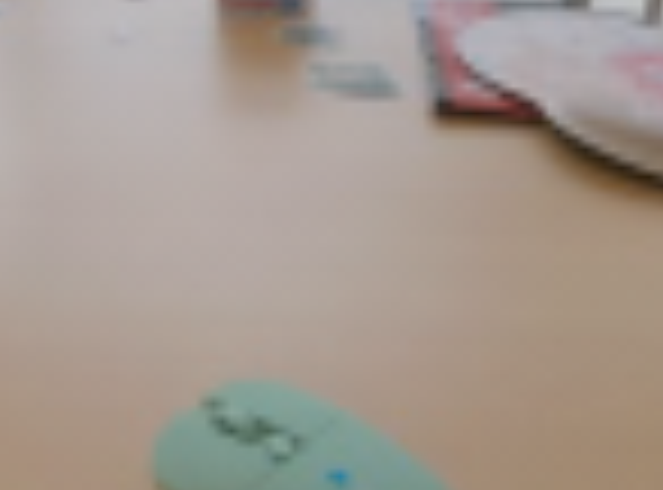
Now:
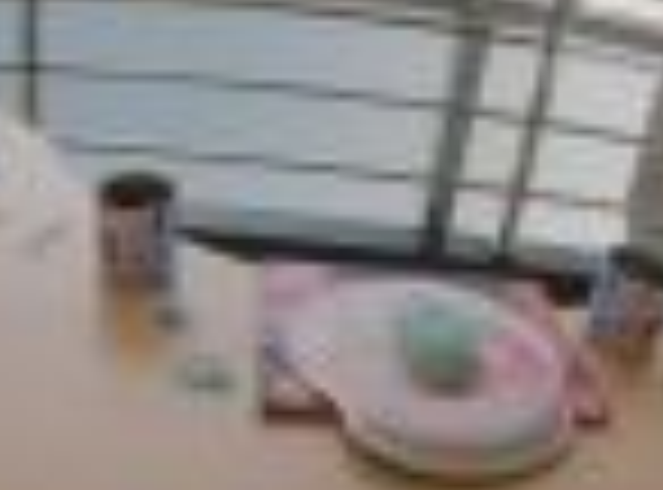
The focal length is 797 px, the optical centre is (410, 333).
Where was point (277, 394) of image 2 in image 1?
[455, 94]
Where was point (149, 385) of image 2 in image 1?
[292, 97]
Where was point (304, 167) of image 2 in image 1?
hidden
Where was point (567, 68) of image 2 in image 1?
out of view
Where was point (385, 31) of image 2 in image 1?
out of view
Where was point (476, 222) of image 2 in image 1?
hidden
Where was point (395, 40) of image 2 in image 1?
out of view
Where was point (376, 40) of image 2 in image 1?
out of view
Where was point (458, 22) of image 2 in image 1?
out of view
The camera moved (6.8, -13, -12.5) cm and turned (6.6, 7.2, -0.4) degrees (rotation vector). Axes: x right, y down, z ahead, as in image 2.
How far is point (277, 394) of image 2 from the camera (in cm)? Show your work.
In image 1: (455, 94)
Lens distortion: too large to triangulate
Depth ≈ 57.9 cm
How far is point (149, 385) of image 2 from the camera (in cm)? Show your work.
In image 1: (292, 97)
Lens distortion: too large to triangulate
Depth ≈ 57.2 cm
